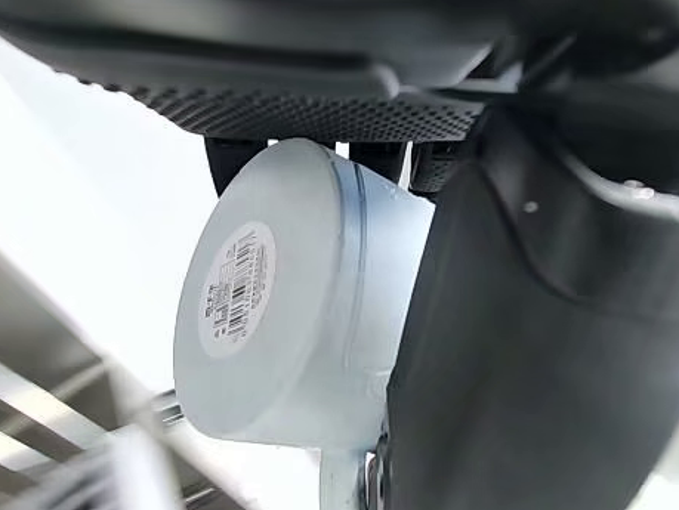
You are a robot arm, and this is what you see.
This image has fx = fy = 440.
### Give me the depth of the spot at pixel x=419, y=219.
90 mm or so.

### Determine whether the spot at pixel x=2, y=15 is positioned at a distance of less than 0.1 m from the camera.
Yes

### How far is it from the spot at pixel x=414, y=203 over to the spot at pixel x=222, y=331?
Approximately 50 mm.

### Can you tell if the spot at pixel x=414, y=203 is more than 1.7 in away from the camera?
Yes

